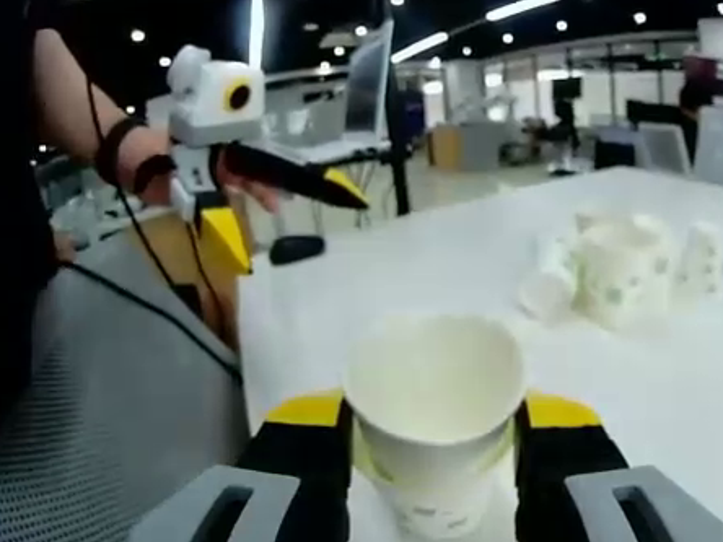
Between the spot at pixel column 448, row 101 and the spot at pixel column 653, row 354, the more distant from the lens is the spot at pixel column 448, row 101.
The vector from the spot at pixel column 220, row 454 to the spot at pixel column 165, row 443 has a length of 5 cm.
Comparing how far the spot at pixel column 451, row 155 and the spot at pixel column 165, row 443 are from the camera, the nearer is the spot at pixel column 165, row 443.
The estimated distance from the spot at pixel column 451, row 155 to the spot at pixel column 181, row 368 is 521 cm.
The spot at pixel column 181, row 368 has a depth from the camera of 25 cm.
